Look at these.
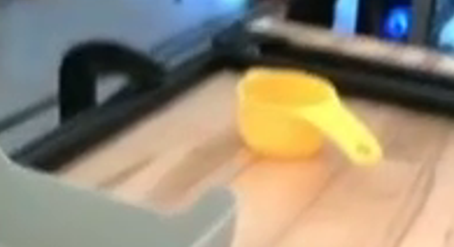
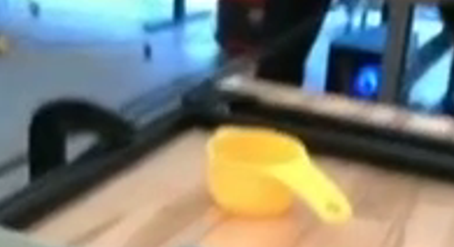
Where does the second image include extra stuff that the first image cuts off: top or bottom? Top
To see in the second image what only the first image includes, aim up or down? Down
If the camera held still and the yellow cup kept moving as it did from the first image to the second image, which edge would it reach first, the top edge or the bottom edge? The bottom edge
